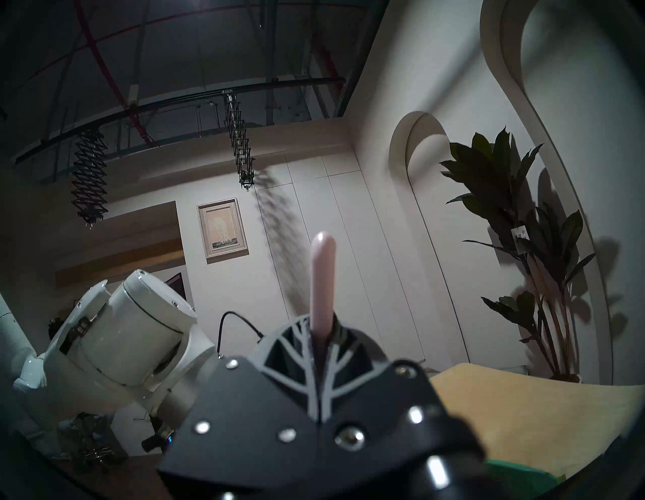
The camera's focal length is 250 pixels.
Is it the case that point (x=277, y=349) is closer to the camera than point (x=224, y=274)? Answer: Yes
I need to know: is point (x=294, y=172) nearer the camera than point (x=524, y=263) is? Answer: No
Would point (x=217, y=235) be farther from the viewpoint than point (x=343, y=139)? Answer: No
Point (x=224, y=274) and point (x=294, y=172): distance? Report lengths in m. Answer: 1.3
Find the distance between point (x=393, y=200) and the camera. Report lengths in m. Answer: 2.3
